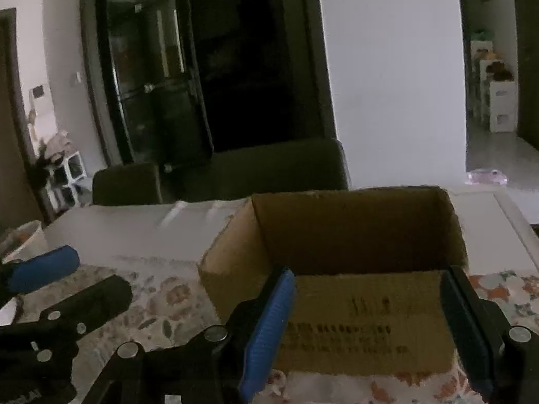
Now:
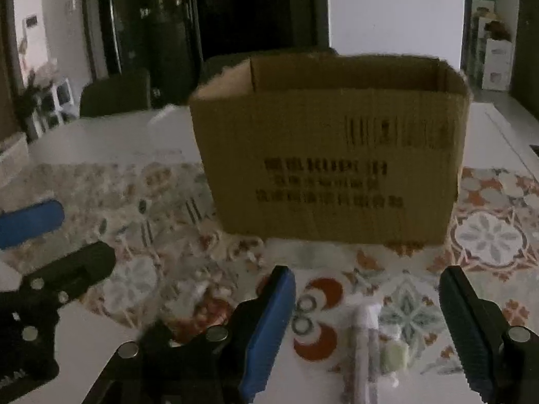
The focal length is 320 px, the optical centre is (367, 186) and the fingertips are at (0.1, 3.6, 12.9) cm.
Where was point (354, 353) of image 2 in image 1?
out of view
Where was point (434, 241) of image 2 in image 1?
[441, 369]
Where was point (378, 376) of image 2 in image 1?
out of view
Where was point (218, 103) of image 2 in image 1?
[225, 278]
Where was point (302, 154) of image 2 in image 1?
[312, 320]
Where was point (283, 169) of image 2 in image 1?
[296, 330]
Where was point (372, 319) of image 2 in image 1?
out of view
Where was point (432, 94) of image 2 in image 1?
[427, 274]
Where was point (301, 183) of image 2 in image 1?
[313, 340]
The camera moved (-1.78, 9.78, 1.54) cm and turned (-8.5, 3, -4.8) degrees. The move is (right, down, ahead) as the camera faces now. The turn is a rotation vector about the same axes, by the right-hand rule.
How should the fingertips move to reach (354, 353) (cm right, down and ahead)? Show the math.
Same point in image 1: out of view, so can't triangulate
Estimated depth ≈ 19.4 cm
Right of the camera ≈ -0.9 cm
Down from the camera ≈ 11.2 cm
From the fingertips = (right, down, depth) - fingertips = (-0.9, 11.2, 19.4) - (0.1, 3.6, 12.9) = (-1.0, 7.6, 6.5) cm
Between the fingers? no
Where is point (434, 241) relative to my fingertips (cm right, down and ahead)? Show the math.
Same point in image 1: (441, 369)
Lens distortion: too large to triangulate
Estimated depth ≈ 29.7 cm
Right of the camera ≈ 6.4 cm
Down from the camera ≈ 5.2 cm
From the fingertips = (right, down, depth) - fingertips = (6.4, 5.2, 29.7) - (0.1, 3.6, 12.9) = (6.3, 1.6, 16.8) cm
Between the fingers? no
